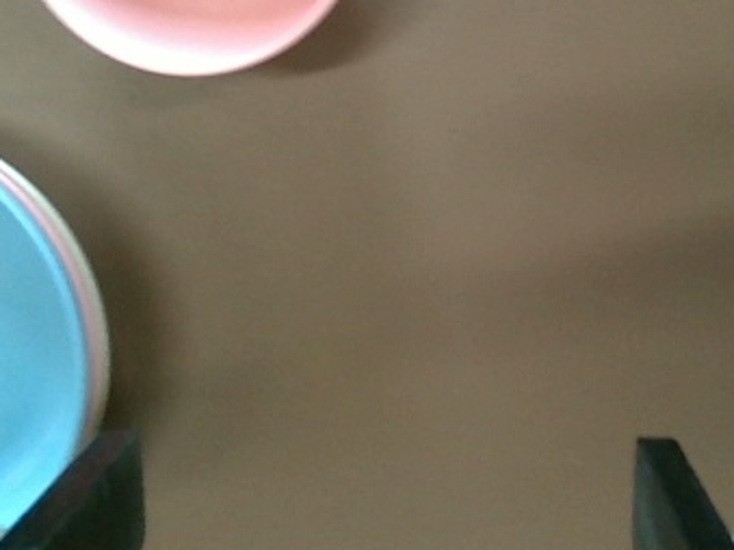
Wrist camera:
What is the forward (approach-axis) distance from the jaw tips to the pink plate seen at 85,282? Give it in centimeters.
18.5 centimeters.
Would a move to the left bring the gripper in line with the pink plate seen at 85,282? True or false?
True.
